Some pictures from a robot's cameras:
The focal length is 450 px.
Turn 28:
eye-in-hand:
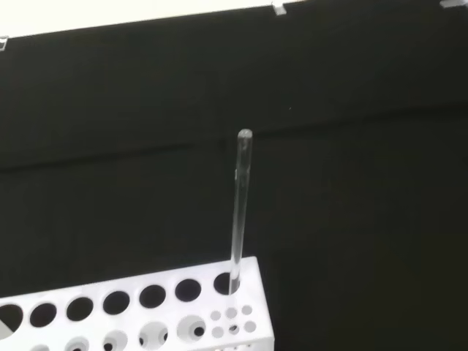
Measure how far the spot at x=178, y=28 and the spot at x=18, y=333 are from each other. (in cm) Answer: approx. 59.8 cm
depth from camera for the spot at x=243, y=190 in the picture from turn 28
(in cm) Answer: approx. 28.1 cm
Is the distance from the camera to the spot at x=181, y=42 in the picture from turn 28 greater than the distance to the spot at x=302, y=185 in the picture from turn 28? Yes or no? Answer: yes
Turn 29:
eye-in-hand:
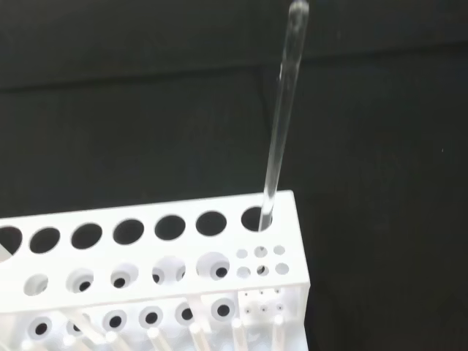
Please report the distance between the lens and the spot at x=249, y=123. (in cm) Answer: approx. 47.8 cm
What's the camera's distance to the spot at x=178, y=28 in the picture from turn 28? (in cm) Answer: approx. 79.7 cm
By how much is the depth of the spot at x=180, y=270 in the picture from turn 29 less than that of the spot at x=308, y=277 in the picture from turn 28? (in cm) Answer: 8.2 cm
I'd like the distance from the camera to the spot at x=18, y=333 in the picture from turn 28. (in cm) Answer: approx. 34.2 cm
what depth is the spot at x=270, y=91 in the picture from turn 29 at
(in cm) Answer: approx. 50.6 cm
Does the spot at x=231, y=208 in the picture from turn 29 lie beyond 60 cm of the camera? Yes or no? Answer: no
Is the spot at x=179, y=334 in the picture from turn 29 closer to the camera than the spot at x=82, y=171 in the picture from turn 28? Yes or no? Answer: yes
